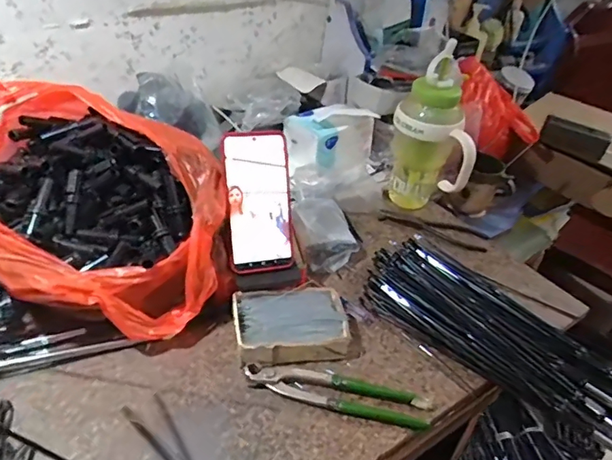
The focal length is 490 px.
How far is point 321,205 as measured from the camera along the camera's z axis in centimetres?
73.2

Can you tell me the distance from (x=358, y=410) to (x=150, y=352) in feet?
0.794

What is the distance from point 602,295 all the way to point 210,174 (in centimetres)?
132.8

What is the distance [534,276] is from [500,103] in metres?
0.372

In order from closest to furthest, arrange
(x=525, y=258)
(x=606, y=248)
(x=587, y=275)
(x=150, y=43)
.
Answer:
1. (x=150, y=43)
2. (x=525, y=258)
3. (x=606, y=248)
4. (x=587, y=275)

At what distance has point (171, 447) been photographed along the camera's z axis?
0.470m

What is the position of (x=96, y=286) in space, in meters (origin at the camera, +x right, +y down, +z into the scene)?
(-0.214, 0.057, 0.501)

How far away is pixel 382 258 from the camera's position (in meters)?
0.684

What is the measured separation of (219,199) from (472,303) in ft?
1.132

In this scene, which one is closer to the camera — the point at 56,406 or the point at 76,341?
the point at 56,406

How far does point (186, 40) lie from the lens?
0.847 meters

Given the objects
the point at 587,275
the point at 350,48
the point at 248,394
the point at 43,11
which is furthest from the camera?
the point at 587,275

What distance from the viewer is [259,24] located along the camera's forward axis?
0.915 metres

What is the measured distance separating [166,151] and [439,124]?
15.43 inches

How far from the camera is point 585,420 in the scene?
0.529 meters

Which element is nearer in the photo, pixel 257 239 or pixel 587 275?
pixel 257 239

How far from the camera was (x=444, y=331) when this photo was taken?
1.985 feet

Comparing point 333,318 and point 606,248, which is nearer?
point 333,318

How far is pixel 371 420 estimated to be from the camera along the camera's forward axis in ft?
1.688

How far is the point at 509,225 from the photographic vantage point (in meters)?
0.940

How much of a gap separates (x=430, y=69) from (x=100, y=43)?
506 mm

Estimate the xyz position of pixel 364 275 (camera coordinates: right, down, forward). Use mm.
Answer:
(82, 64, 685)

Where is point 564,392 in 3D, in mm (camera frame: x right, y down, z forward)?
(291, 183, 550)
